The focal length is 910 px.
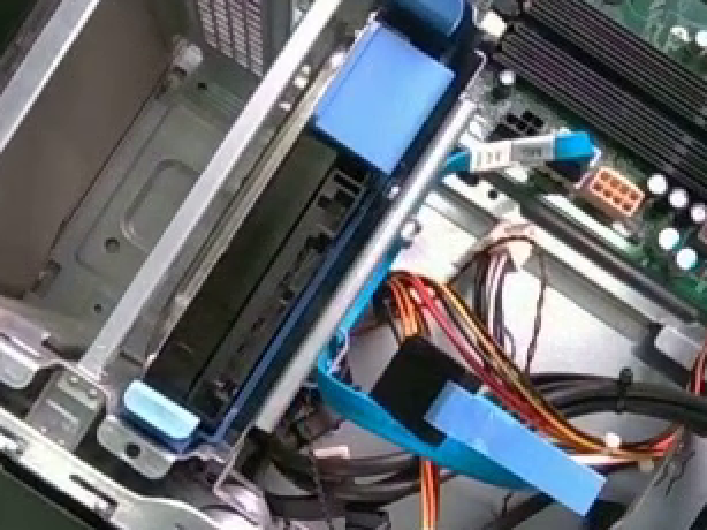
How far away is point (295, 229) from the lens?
20.1cm

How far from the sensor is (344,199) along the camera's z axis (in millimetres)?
204

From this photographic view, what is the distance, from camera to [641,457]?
0.301 m

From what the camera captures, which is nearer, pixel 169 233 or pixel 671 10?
pixel 169 233

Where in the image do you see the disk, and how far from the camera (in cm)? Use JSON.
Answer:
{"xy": [277, 268], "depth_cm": 19.9}

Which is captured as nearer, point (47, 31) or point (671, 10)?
point (47, 31)

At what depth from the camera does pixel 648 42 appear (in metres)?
0.349

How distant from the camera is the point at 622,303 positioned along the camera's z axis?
1.160 ft

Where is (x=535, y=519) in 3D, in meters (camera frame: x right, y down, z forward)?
(0.070, 0.098, 0.345)

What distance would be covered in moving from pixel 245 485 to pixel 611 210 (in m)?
0.167

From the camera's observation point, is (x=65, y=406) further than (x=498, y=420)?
Yes

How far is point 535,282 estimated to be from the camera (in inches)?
13.92

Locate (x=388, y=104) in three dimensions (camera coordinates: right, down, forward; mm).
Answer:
(7, -34, 202)

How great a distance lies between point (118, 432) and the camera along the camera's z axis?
188 millimetres

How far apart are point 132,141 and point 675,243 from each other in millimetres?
206

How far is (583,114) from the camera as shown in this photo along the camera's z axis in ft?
1.133

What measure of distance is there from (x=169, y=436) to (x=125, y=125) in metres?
0.185

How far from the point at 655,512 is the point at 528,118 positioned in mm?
143
